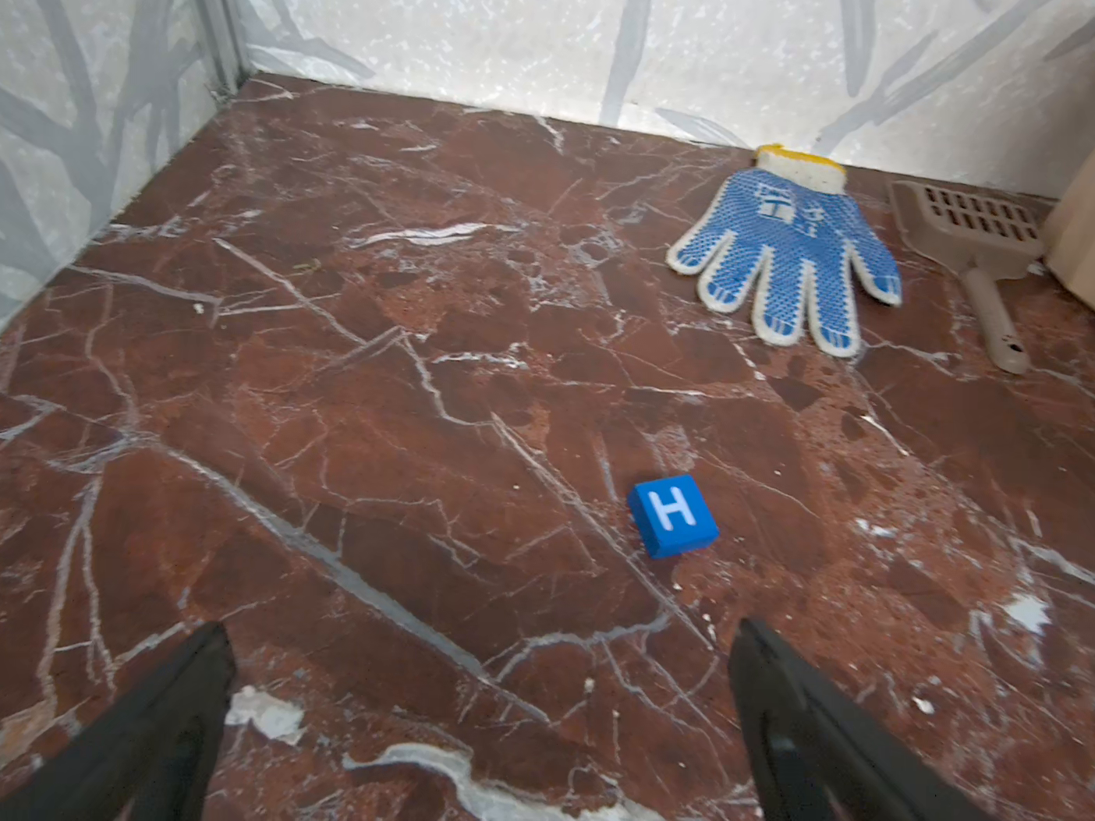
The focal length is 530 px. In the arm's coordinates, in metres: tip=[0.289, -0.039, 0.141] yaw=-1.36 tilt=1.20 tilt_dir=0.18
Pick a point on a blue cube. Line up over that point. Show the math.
Blue cube: pixel (668, 507)
Where the gripper would land: (442, 757)
Gap right in the image ≈ 0.102 m
Gap up in the image ≈ 0.088 m
Image right, in the arm's axes = (cos(yaw), sin(yaw)) = (cos(-1.36), sin(-1.36)) = (0.209, -0.978)
Image up, in the arm's axes = (-sin(yaw), cos(yaw)) = (0.978, 0.209)
Move = gap right * image right + gap up * image up = 0.102 * (0.209, -0.978) + 0.088 * (0.978, 0.209) = (0.107, -0.081) m
Goal = tip + move = (0.289, -0.039) + (0.107, -0.081) = (0.396, -0.120) m
Length of the move = sqrt(0.107^2 + (-0.081)^2) = 0.134 m
Lined up before moving (within 0.02 m)? 0.134 >= 0.02, so no
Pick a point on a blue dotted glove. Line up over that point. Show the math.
Blue dotted glove: pixel (783, 234)
Where the gripper would land: (442, 757)
Gap right in the image ≈ 0.245 m
Gap up in the image ≈ 0.299 m
Image right, in the arm's axes = (cos(yaw), sin(yaw)) = (cos(-1.36), sin(-1.36)) = (0.209, -0.978)
Image up, in the arm's axes = (-sin(yaw), cos(yaw)) = (0.978, 0.209)
Move = gap right * image right + gap up * image up = 0.245 * (0.209, -0.978) + 0.299 * (0.978, 0.209) = (0.344, -0.177) m
Goal = tip + move = (0.289, -0.039) + (0.344, -0.177) = (0.633, -0.216) m
Length of the move = sqrt(0.344^2 + (-0.177)^2) = 0.387 m
Lined up before moving (within 0.02 m)? 0.387 >= 0.02, so no
